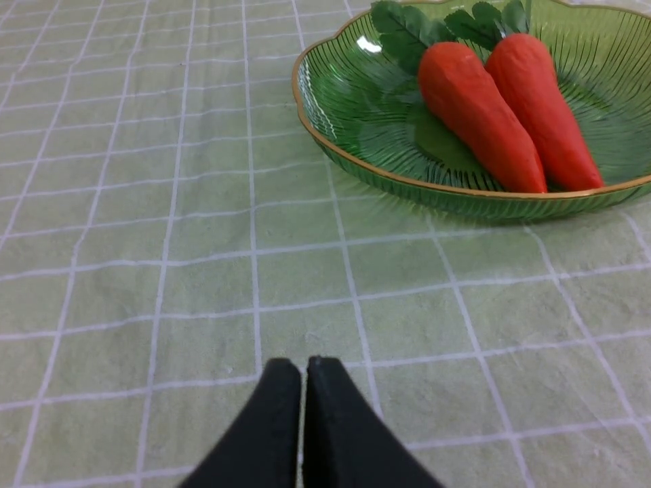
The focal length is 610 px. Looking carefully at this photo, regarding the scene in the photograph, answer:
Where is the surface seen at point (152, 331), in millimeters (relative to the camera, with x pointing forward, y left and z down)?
(284, 81, 41)

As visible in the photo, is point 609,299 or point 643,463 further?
point 609,299

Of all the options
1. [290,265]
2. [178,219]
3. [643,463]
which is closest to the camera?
[643,463]

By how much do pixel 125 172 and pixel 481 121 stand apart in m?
0.220

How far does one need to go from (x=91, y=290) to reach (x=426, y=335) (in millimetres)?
168

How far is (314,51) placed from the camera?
16.04 inches

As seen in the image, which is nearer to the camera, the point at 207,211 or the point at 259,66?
the point at 207,211

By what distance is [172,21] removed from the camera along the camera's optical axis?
565 millimetres

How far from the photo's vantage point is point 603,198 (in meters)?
0.299

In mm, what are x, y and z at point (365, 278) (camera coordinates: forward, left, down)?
(304, -20, 17)

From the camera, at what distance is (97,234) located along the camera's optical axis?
340mm

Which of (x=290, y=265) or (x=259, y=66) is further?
(x=259, y=66)

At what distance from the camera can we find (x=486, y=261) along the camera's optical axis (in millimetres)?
309

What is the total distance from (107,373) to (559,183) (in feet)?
0.811

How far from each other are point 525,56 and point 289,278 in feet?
0.677

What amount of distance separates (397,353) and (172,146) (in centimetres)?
22.3

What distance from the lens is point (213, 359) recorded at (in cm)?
27.0

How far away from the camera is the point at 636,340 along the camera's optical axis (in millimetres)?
270

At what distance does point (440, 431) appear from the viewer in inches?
9.45

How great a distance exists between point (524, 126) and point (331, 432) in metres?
0.311

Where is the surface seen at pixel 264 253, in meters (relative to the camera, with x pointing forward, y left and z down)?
(0.321, 0.032, 0.005)

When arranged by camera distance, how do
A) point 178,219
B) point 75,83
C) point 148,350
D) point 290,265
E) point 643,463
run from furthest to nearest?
point 75,83 > point 178,219 > point 290,265 > point 148,350 > point 643,463

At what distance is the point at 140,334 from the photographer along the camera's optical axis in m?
0.282
